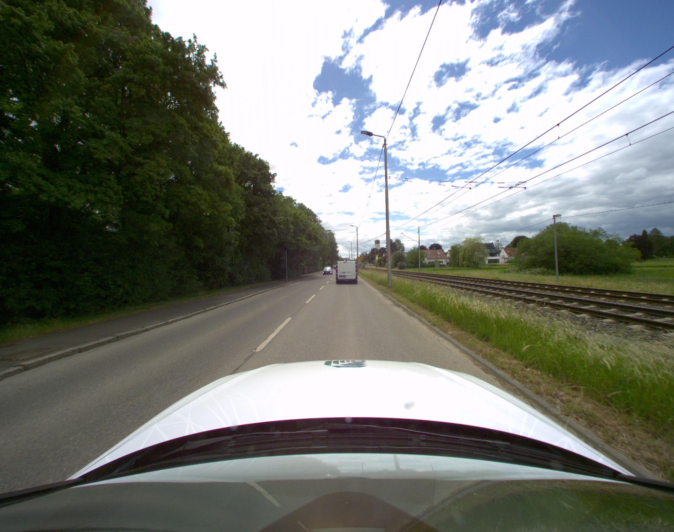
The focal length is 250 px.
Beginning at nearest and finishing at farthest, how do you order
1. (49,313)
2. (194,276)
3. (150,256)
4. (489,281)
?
(49,313), (150,256), (194,276), (489,281)

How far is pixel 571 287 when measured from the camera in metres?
13.1

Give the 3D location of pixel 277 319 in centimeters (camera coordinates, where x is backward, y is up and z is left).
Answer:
(-740, -159, 190)

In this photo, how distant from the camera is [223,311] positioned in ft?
31.6

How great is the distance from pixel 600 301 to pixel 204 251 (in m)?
18.8

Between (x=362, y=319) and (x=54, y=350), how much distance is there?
21.7ft

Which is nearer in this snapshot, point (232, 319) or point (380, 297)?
point (232, 319)

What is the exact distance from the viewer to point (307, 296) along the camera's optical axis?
13021mm

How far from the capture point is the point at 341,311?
28.0ft

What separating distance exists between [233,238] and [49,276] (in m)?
8.09

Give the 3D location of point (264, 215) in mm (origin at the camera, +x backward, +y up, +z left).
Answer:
(-19995, 3870, 6144)

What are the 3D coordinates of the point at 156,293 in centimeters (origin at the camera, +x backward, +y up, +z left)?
(-1254, -141, 920)

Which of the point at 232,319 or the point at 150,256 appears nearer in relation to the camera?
the point at 232,319

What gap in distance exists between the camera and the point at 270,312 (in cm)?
868

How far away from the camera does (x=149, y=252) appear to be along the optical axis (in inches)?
457

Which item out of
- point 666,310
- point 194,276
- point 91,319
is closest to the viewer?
point 666,310

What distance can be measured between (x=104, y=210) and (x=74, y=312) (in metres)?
5.06

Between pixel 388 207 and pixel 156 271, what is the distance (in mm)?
12400

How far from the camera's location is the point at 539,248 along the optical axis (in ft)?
141

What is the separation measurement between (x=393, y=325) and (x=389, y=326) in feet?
0.67

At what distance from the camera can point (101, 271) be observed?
10322 mm

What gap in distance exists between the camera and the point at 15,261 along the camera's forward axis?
28.8 feet

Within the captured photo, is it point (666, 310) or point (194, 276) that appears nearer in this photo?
point (666, 310)
